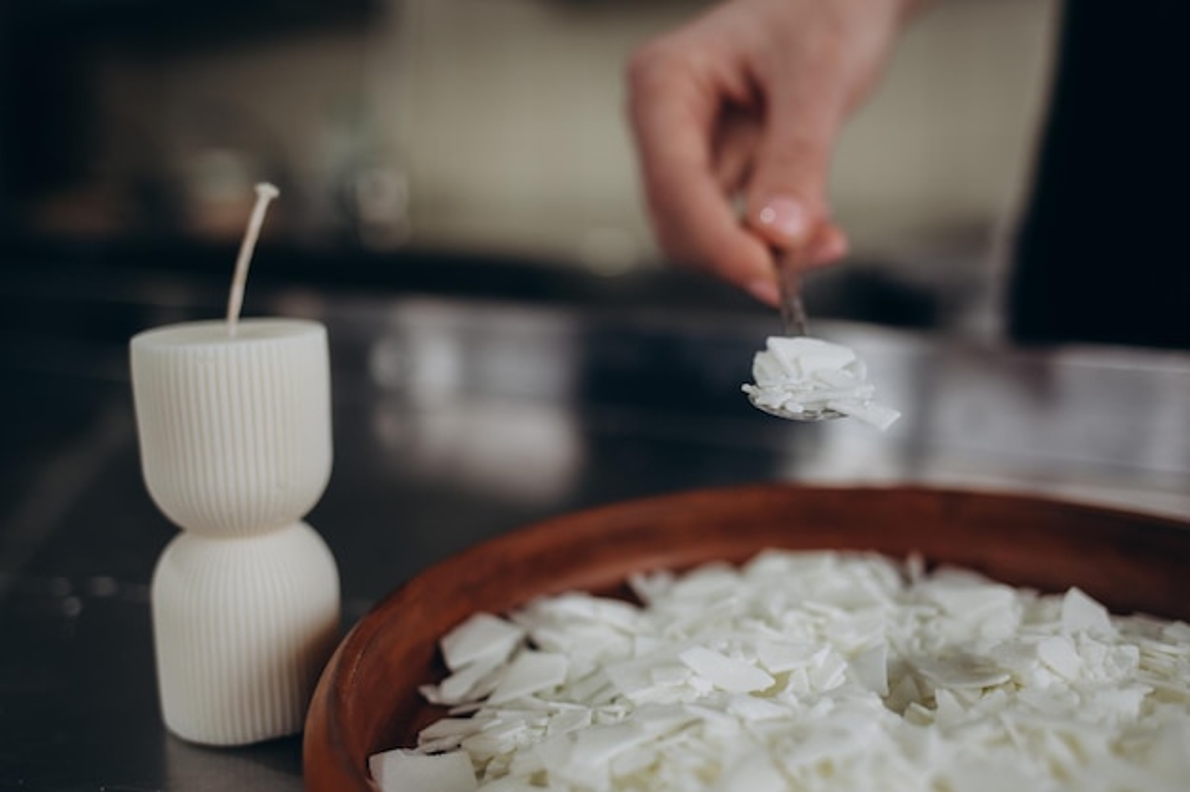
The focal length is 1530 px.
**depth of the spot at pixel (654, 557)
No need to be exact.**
roughly 45 cm

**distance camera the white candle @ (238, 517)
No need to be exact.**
roughly 37 cm

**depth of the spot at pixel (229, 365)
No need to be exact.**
roughly 36 cm

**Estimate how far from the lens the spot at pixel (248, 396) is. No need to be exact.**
roughly 36 cm

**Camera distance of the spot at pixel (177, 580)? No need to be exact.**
roughly 37 cm

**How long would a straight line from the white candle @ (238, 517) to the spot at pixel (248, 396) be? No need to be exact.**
roughly 3 cm

